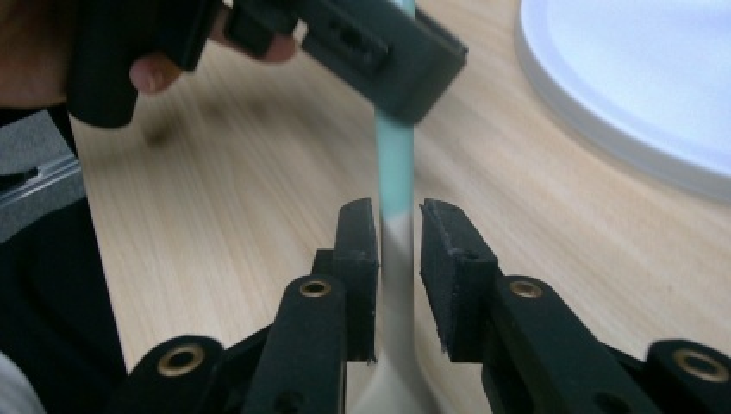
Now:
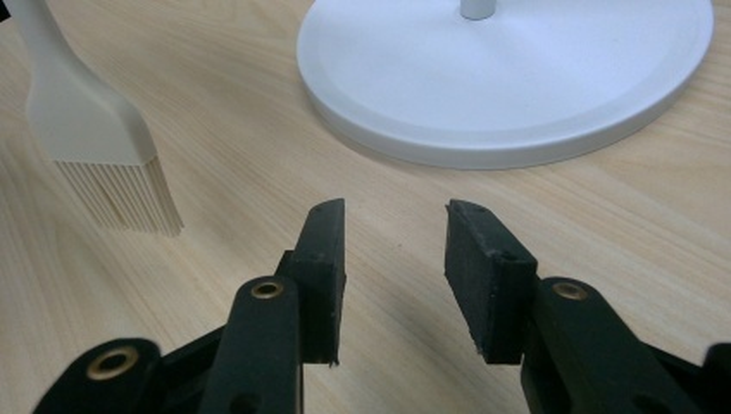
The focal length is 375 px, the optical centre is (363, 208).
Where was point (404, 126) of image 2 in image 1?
[681, 141]
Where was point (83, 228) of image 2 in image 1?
[264, 172]
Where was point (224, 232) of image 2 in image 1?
hidden
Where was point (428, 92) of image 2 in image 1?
[709, 104]
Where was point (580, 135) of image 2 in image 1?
out of view
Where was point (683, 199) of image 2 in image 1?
out of view
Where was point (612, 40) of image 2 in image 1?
out of view
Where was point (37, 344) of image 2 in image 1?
[220, 289]
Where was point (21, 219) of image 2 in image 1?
[197, 147]
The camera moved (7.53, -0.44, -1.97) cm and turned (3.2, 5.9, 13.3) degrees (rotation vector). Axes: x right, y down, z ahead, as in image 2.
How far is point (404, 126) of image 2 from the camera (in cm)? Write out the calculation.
Same point in image 1: (681, 141)
Lens distortion: small
Without the rotation = (681, 141) rotated by (-3.2, -5.9, -13.3) degrees = (598, 105)
Parallax in x = 598 - 404 = 194 px
Pixels from centre = 598 - 363 = 235 px
Depth = (focal length * move right - pixels from centre * move ahead) / parallax = (375 * 7.53 - 235 * (-1.97)) / 194 = (2823.75 - (-462.95)) / 194 = 3286.7 / 194 = 16.9 cm
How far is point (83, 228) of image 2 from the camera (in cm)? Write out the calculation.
Same point in image 1: (264, 172)
Lens distortion: small
Without the rotation = (264, 172) rotated by (-3.2, -5.9, -13.3) degrees = (219, 221)
Parallax in x = 219 - 83 = 136 px
Pixels from centre = 219 - 363 = -144 px
Depth = (focal length * move right - pixels from centre * move ahead) / parallax = (375 * 7.53 - (-144) * (-1.97)) / 136 = (2823.75 - 283.68) / 136 = 2540.07 / 136 = 18.7 cm
